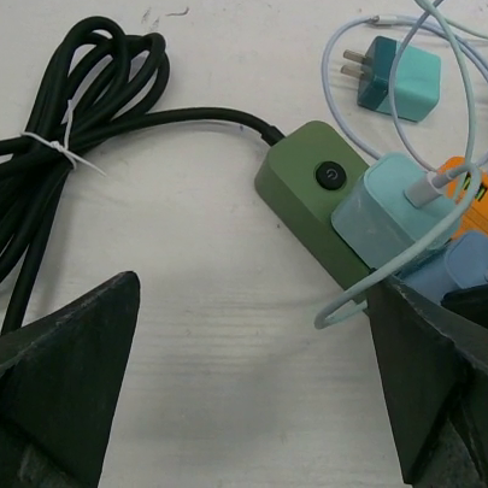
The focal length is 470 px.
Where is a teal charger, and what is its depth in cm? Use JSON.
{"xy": [375, 219], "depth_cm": 19.0}
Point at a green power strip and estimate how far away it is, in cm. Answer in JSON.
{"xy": [311, 169], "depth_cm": 23.7}
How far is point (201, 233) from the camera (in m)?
0.241
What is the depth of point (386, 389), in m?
0.129
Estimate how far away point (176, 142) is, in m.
0.259
